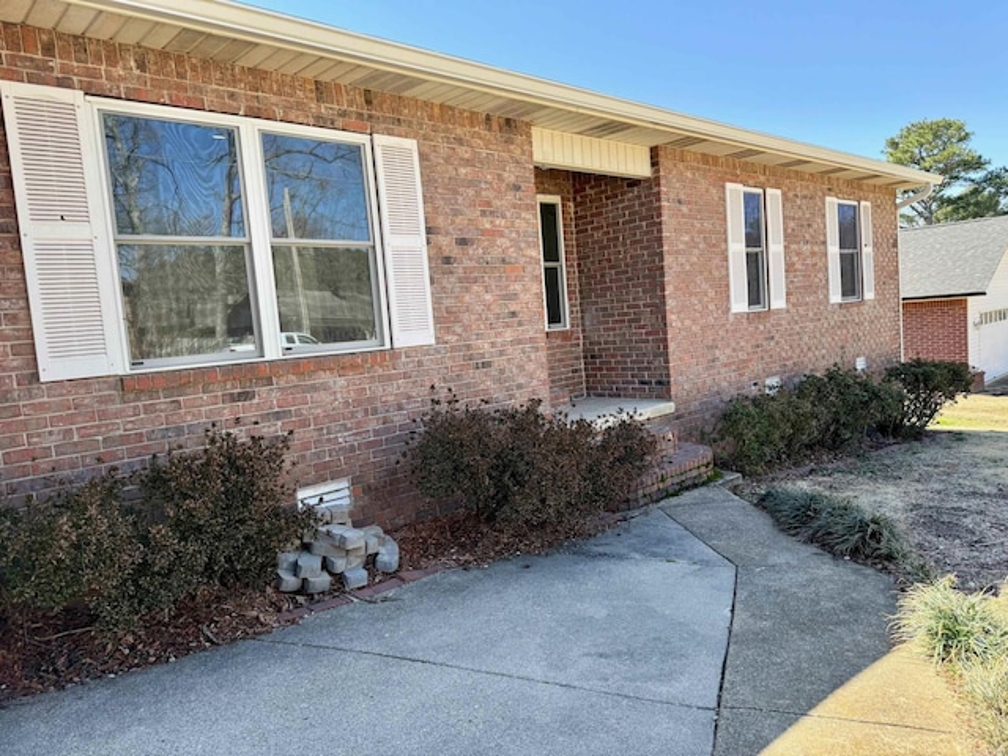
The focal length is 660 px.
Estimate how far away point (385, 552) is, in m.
4.354
